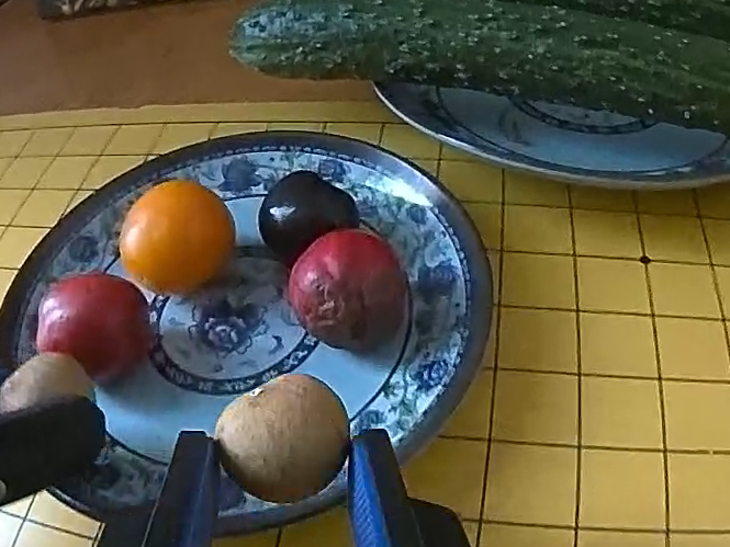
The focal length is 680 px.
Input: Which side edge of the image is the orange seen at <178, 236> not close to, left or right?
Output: right
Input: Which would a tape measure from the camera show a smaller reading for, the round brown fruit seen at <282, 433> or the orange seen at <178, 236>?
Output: the round brown fruit
